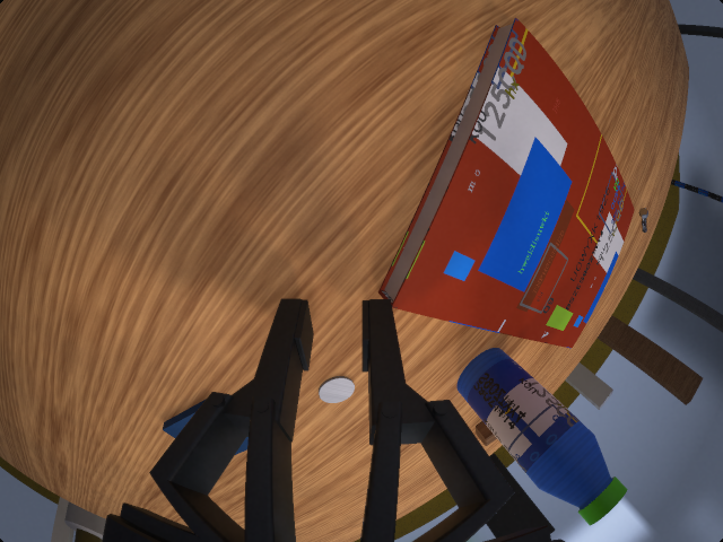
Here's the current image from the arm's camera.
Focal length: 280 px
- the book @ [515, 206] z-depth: 12cm.
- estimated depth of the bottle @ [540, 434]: 12cm.
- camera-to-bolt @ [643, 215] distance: 22cm.
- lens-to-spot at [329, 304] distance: 13cm.
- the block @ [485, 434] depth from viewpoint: 23cm.
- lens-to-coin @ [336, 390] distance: 15cm.
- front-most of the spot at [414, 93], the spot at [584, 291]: The spot at [414, 93].
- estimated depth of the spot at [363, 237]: 12cm.
